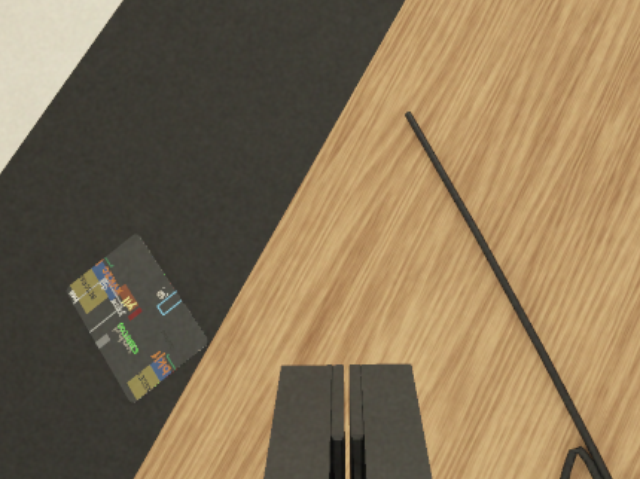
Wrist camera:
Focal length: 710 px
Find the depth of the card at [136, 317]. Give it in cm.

40.3 cm

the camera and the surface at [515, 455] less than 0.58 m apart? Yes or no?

yes

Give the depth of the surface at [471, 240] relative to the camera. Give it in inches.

14.3 in

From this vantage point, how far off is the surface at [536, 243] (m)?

0.354 m

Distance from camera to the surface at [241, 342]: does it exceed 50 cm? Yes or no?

no

